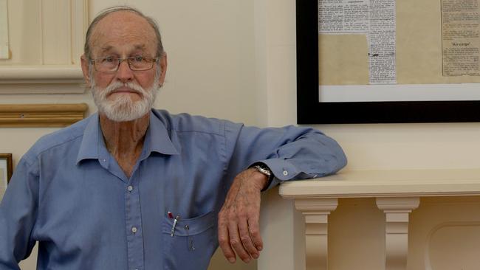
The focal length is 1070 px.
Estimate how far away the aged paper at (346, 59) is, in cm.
223.0
